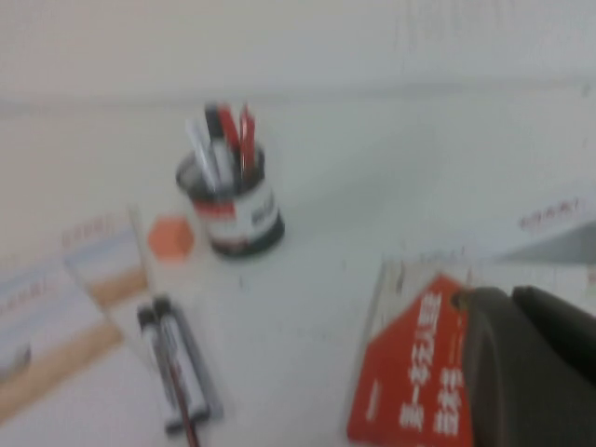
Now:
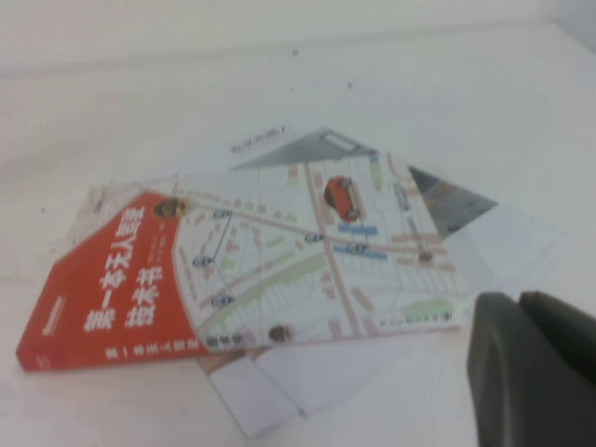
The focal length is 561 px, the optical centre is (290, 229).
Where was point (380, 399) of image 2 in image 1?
out of view
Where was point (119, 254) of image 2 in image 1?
[423, 346]
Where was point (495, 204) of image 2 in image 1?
out of view
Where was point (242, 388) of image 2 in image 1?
out of view
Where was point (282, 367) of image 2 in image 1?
out of view
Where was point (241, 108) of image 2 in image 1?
[530, 166]
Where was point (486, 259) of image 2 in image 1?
out of view
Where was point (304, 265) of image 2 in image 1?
out of view
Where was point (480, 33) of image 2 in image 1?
out of view
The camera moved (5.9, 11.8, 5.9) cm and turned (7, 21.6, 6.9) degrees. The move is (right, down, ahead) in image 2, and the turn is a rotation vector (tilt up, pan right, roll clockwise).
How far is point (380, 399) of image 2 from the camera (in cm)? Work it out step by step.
In image 1: out of view, so can't triangulate
Depth by eye ≈ 27.2 cm
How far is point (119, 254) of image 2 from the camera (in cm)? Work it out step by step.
In image 1: (423, 346)
Lens distortion: small
Corrected for the turn = (423, 346) rotated by (-7, -21.6, -6.9) degrees = (227, 413)
Disparity in y = 413 - 254 = 159 px
Pixels from centre = 413 - 229 = 184 px
Depth = (focal length * move down - pixels from centre * move ahead) / disparity = (561 * 11.8 - 184 * 5.9) / 159 = (6619.8 - 1085.6) / 159 = 5534.2 / 159 = 34.8 cm
